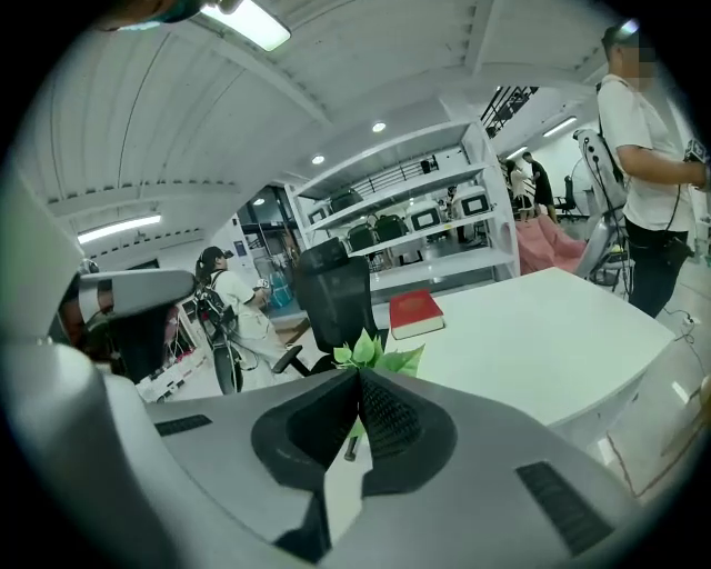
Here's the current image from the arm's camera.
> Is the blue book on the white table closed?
The book on the white table is closed, but it is red rather than blue.
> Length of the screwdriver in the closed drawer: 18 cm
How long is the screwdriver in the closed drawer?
The screwdriver in the closed drawer is 18 cm long.
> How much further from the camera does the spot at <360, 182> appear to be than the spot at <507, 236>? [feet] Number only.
1.6
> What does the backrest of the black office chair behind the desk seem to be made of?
Black mesh fabric
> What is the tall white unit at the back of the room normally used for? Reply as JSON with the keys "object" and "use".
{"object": "shelving unit", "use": "storing and displaying items"}
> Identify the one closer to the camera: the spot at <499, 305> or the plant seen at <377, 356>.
plant seen at <377, 356>
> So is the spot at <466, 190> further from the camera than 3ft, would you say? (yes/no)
yes
